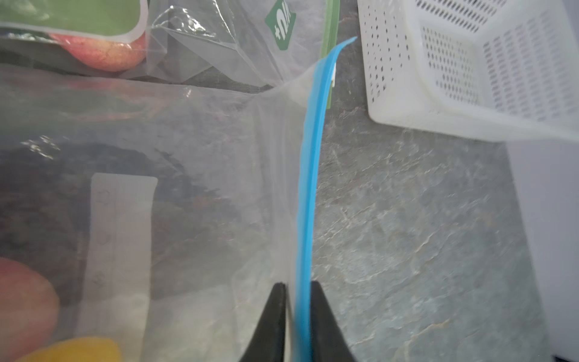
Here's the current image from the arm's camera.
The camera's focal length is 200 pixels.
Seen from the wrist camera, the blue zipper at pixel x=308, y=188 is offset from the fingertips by 6 millimetres to the right.
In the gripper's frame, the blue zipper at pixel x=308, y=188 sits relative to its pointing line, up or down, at 52 millimetres up.
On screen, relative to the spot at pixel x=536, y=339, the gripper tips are higher.
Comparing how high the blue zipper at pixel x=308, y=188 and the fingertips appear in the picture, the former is higher.
